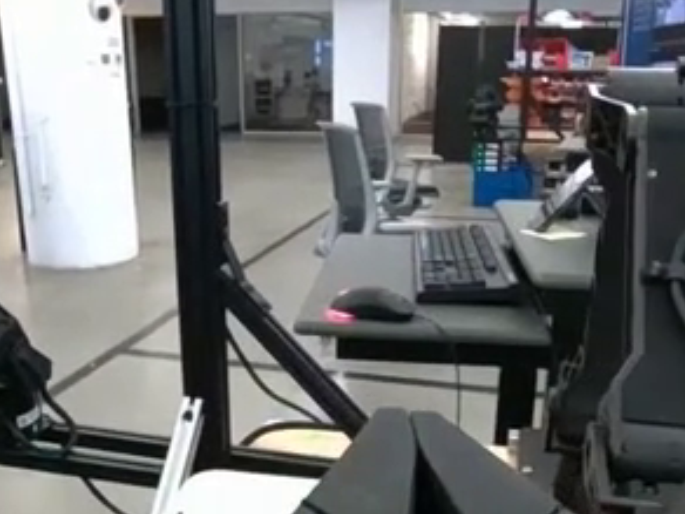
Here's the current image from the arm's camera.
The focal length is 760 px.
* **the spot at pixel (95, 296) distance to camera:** 13.3 ft.
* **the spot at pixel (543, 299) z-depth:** 3.5 ft.
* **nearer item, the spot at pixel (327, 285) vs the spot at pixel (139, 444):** The spot at pixel (139, 444).
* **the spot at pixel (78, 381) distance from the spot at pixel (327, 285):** 7.0 ft.
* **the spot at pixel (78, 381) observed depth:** 10.0 ft.
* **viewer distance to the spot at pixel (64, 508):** 7.1 ft.
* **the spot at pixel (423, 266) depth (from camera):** 4.2 ft.
